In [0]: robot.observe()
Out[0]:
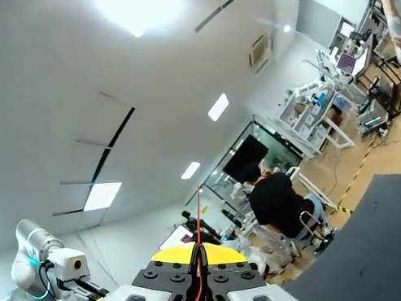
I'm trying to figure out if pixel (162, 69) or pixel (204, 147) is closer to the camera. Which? pixel (162, 69)
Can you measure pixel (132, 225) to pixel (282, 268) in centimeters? 331
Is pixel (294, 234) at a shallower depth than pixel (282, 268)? yes
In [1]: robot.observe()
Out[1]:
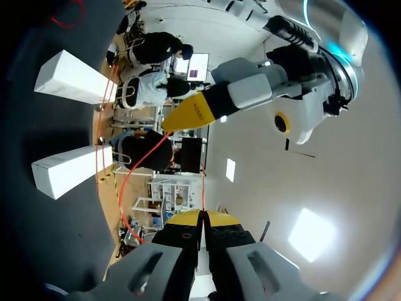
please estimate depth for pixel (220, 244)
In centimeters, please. 6
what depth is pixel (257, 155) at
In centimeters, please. 254
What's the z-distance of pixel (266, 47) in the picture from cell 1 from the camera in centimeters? 195
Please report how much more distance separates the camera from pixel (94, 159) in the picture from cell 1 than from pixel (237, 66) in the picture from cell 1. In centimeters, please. 18
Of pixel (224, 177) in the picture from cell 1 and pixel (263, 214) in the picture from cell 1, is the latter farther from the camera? no
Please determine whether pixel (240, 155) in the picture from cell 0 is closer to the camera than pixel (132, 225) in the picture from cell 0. yes
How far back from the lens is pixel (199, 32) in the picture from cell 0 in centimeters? 187
